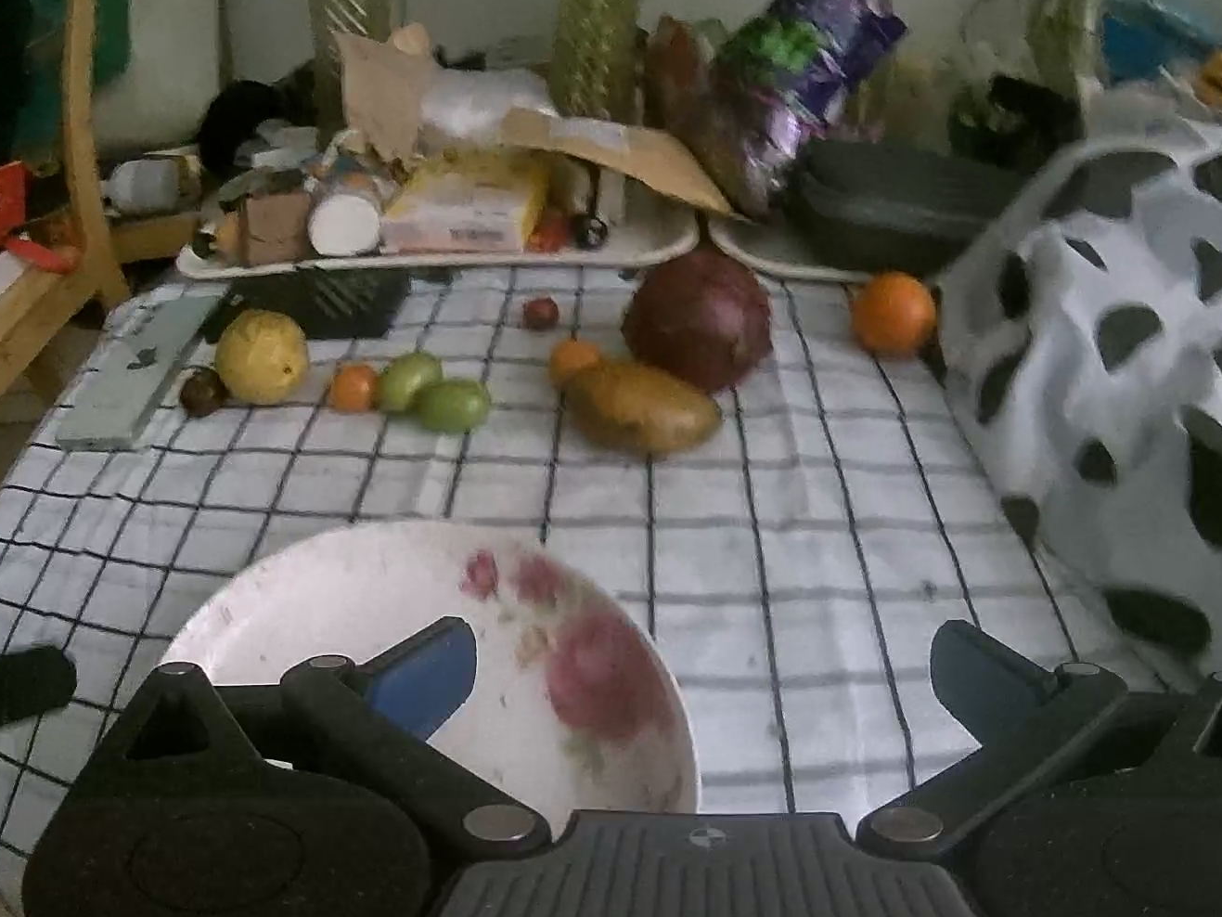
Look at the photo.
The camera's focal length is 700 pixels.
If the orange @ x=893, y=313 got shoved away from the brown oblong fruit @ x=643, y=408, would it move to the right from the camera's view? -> Yes.
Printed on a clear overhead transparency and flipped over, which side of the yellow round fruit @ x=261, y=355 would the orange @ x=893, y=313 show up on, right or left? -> Left.
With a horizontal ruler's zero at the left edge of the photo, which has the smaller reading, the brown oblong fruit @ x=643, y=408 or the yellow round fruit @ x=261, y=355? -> The yellow round fruit.
